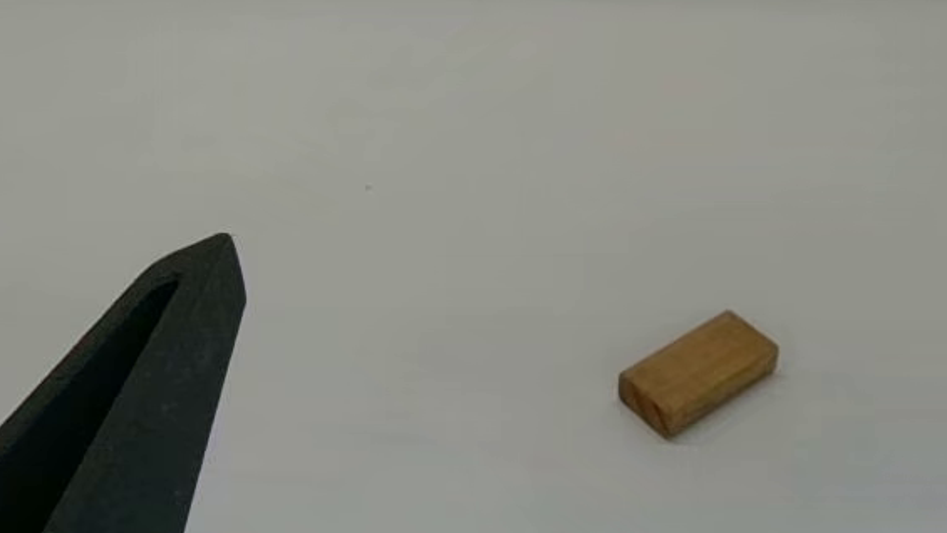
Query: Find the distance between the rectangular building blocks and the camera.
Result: Estimated at 17.0in.
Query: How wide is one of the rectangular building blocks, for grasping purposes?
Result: About 1.3in across.
